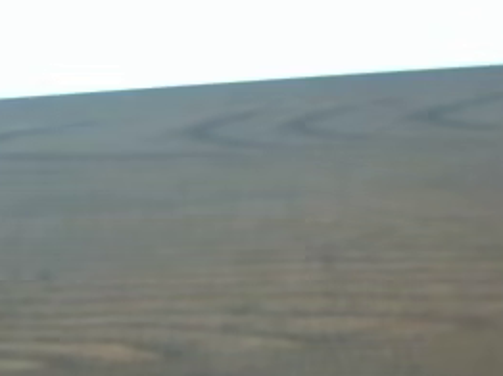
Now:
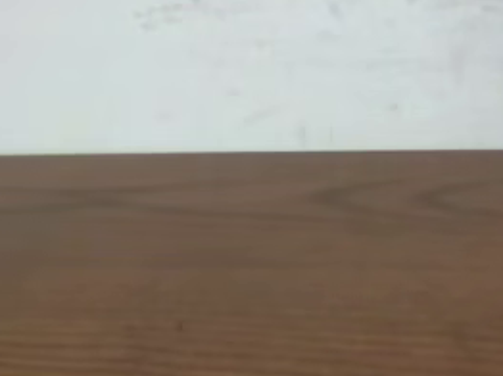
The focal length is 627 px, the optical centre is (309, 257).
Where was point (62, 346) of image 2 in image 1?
out of view
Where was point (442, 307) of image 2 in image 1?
[311, 233]
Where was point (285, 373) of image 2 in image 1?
[156, 312]
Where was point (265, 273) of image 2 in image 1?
[134, 213]
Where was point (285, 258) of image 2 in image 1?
[154, 196]
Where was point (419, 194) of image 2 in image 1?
[290, 122]
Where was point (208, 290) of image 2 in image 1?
[75, 236]
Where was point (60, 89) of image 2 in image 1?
out of view
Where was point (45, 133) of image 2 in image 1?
out of view
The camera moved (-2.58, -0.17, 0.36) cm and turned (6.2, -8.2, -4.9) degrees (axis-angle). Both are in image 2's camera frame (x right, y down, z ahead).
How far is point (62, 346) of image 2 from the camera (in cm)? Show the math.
Match in image 1: out of view, so can't triangulate
Estimated depth ≈ 38.4 cm
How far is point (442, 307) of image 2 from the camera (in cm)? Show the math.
Match in image 1: (311, 233)
Lens distortion: small
With the camera's turn undone = (311, 233) rotated by (-6.2, 8.2, 4.9) degrees = (401, 305)
Parallax in x = 401 - 442 = -41 px
Pixels from centre = 401 - 309 = 92 px
Depth = (focal length × move right - pixels from centre × move ahead) / parallax = (627 × (-2.58) - 92 × 0.36) / (-41) = (-1617.66 - 33.12) / (-41) = -1650.78 / (-41) = 40.3 cm
